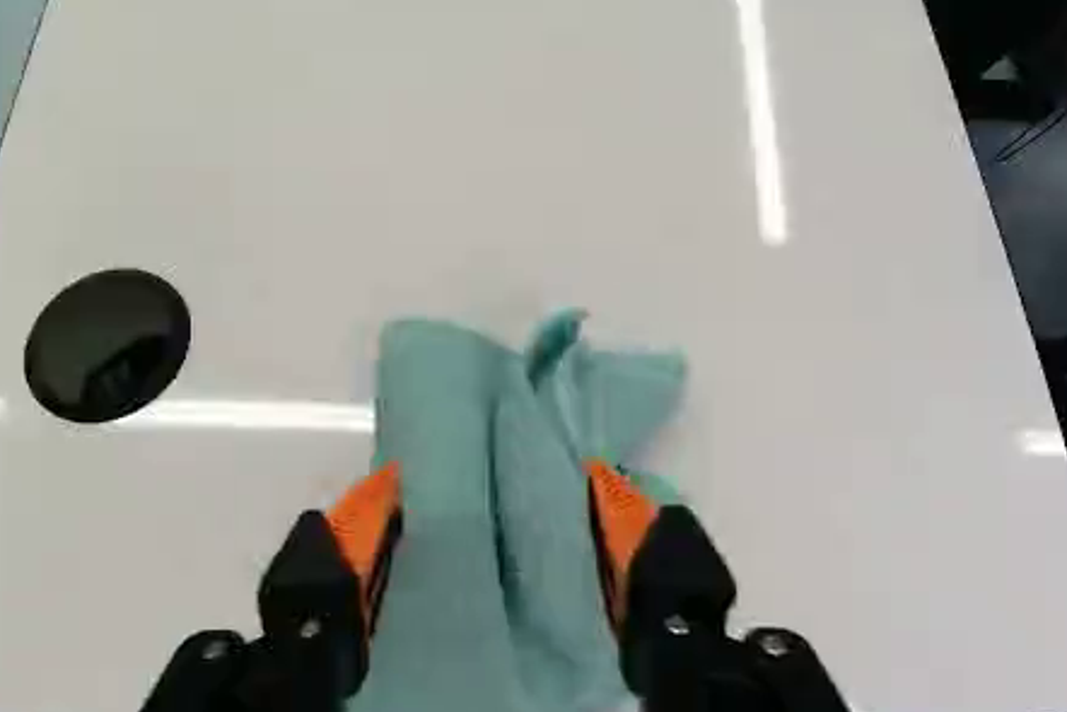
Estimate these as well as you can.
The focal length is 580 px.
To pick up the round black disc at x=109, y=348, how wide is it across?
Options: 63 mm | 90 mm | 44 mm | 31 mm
90 mm

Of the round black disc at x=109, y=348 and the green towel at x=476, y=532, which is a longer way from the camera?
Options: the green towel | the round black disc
the round black disc

